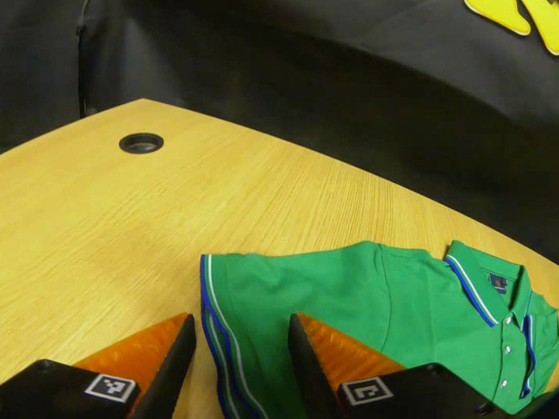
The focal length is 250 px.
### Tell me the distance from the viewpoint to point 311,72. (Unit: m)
0.31 m

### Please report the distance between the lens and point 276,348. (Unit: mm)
124 mm

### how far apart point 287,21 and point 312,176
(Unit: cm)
26 cm

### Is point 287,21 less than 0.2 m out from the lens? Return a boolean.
false

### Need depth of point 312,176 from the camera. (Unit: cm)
29 cm

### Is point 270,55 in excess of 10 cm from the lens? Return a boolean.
true

